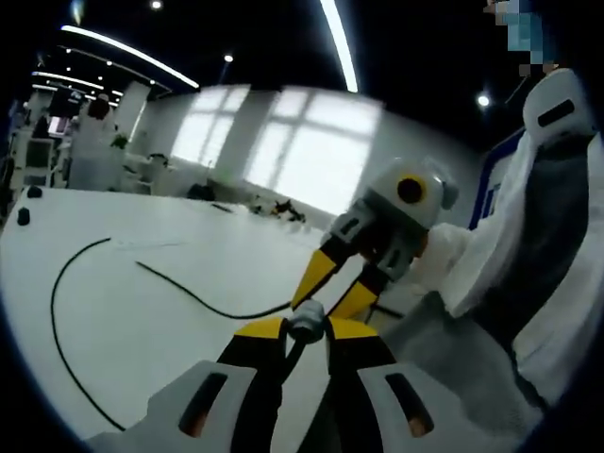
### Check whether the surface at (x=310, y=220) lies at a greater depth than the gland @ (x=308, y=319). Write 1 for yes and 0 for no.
1

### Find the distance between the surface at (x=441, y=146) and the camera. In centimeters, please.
195.0 centimeters

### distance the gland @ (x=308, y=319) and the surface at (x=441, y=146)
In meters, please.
2.750 meters

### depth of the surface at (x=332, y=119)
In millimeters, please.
2353 millimeters

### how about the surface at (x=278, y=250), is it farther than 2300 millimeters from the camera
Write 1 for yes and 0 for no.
0

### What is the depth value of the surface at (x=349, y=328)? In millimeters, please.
91 millimeters

